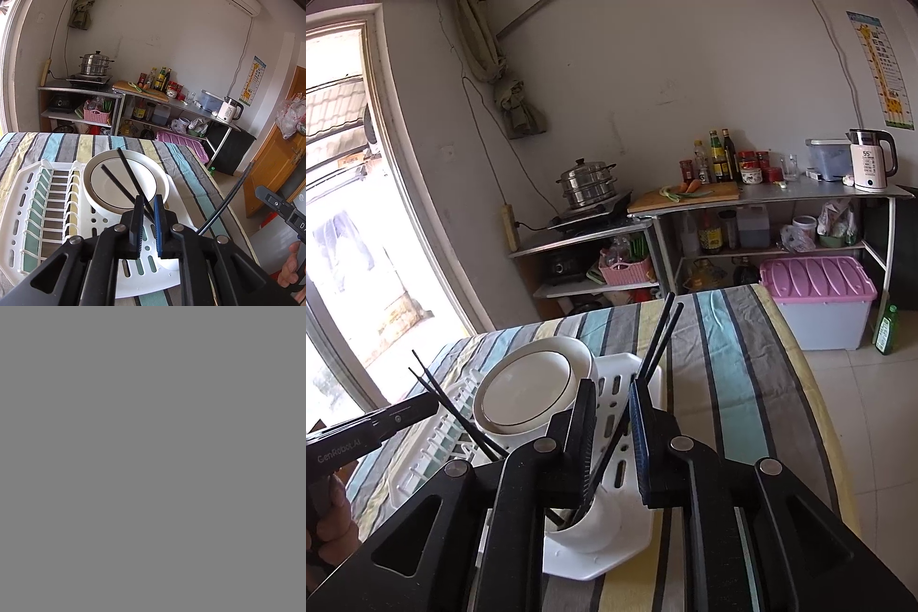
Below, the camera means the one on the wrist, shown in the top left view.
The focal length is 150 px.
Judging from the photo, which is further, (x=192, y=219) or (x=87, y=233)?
(x=192, y=219)

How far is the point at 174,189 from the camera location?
1.146 feet

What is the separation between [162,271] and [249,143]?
1.97 meters

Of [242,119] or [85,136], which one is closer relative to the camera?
[85,136]

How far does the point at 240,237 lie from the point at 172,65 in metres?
1.49

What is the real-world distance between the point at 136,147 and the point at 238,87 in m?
1.65

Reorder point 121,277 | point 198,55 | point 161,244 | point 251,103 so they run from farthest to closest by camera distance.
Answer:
point 251,103 > point 198,55 > point 121,277 > point 161,244

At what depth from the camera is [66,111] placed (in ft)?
3.50

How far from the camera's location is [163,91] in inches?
54.13

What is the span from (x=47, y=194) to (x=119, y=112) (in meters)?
0.94

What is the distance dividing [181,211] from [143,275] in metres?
0.16

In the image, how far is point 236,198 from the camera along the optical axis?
59.60 inches

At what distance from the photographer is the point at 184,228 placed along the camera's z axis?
0.07 m

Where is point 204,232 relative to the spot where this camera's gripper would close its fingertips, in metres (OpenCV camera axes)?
(0.088, 0.082, 0.067)

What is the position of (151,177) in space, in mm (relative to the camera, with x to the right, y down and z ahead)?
(-3, 45, 271)

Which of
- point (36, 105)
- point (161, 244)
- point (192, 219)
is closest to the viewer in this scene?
point (161, 244)

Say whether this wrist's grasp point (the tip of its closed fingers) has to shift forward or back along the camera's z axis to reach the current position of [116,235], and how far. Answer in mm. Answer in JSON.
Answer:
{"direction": "back", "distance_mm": 60}

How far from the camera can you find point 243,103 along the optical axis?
5.035ft

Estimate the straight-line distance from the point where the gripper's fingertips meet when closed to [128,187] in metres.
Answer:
0.14

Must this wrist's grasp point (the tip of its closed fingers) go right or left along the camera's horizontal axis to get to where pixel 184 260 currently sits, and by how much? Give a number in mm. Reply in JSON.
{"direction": "right", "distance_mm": 20}

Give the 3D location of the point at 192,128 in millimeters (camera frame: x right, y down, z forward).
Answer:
(422, -265, 1510)

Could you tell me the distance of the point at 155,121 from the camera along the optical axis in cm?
147.1

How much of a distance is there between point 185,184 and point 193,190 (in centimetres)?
2.8

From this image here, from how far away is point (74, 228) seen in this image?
196mm

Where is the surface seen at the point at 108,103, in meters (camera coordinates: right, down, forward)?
(-0.345, -0.396, 1.065)

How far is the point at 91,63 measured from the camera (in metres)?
0.92

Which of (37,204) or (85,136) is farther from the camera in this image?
(85,136)
